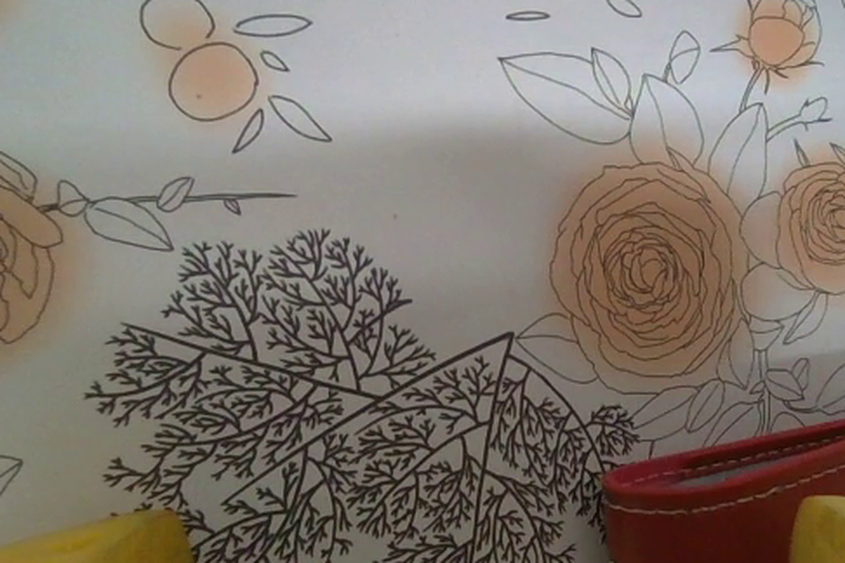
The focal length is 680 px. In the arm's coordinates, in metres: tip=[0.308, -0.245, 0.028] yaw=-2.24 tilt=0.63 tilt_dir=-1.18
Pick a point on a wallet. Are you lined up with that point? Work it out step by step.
Wallet: pixel (698, 522)
Spot straight below the gripper: (457, 510)
Error right in the image: about 0.029 m
Error up in the image: about 0.000 m
Image right, in the arm's axes = (cos(yaw), sin(yaw)) = (cos(-2.24), sin(-2.24)) = (-0.620, -0.784)
Image up, in the arm's axes = (-sin(yaw), cos(yaw)) = (0.784, -0.620)
Move = error right * image right + error up * image up = 0.029 * (-0.620, -0.784) + 0.000 * (0.784, -0.620) = (-0.018, -0.023) m
New position = tip + move = (0.308, -0.245) + (-0.018, -0.023) = (0.290, -0.268) m
Length of the move = sqrt((-0.018)^2 + (-0.023)^2) = 0.029 m
Lined up (within 0.02 m)? 0.029 >= 0.02, so no
